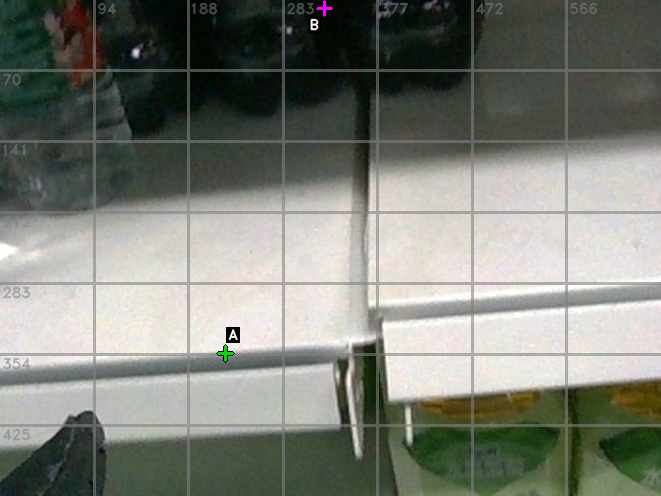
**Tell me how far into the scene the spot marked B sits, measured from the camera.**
Close to 431 millimetres.

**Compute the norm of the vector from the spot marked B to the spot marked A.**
Around 219 millimetres, point to point.

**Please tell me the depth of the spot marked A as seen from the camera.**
Somewhere near 302 millimetres.

